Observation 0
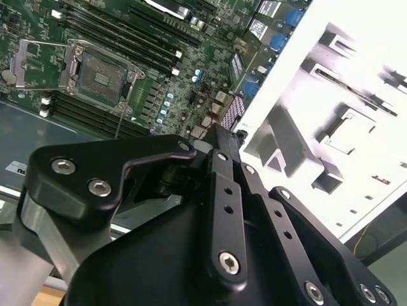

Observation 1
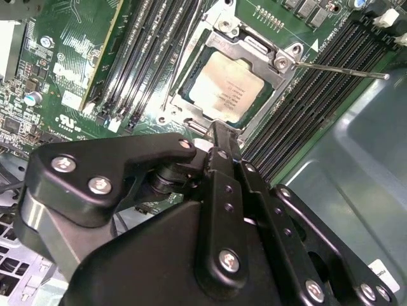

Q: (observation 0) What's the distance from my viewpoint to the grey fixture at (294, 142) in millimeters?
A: about 285 mm
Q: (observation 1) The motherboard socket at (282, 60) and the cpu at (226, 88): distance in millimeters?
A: about 44 mm
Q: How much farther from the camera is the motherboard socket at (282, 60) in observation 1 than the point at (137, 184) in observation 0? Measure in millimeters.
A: 78 mm
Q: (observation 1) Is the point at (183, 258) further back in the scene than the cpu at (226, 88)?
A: no
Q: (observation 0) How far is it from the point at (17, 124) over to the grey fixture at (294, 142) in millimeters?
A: about 356 mm
